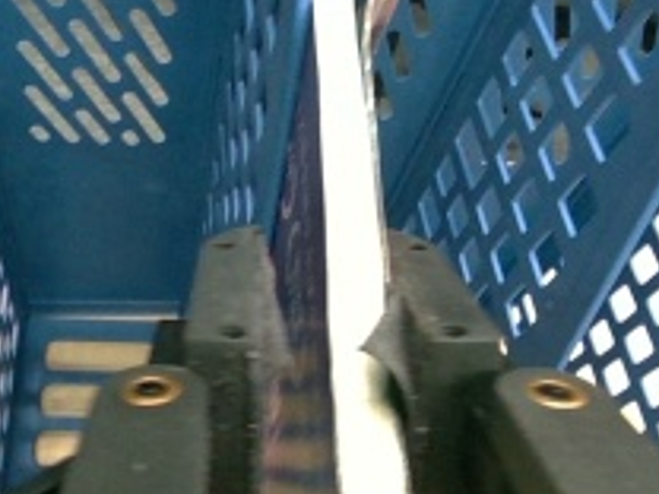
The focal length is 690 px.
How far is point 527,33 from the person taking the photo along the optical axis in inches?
8.04

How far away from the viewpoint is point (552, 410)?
73 mm

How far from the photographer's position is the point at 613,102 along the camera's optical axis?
0.172m

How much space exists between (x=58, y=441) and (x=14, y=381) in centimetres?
3.4

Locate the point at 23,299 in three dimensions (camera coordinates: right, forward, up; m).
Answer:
(-0.142, 0.305, -0.024)

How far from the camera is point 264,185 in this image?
0.140 m

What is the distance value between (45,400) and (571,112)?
25.5 cm

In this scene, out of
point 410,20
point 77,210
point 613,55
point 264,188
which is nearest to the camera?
point 264,188

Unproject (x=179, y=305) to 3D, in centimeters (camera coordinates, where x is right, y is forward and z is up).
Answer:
(-7.7, 34.3, -3.0)

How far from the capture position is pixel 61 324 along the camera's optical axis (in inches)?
12.94

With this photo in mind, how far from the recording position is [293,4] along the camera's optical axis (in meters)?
0.105

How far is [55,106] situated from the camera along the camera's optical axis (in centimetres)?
22.3

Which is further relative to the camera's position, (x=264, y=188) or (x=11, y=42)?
(x=11, y=42)

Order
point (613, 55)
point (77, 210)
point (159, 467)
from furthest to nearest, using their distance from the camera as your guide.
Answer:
1. point (77, 210)
2. point (613, 55)
3. point (159, 467)

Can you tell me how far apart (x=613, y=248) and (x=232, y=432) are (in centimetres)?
12.2

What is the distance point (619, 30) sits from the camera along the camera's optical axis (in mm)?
169

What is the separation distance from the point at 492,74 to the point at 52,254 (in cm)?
19.3

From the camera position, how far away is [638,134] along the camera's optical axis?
0.162 m

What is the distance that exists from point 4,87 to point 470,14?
5.92 inches

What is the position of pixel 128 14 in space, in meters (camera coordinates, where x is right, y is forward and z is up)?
(-0.061, 0.201, 0.070)

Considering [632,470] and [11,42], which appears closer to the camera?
[632,470]

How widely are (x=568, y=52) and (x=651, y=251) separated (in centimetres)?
12.3

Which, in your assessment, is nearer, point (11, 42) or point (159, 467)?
point (159, 467)
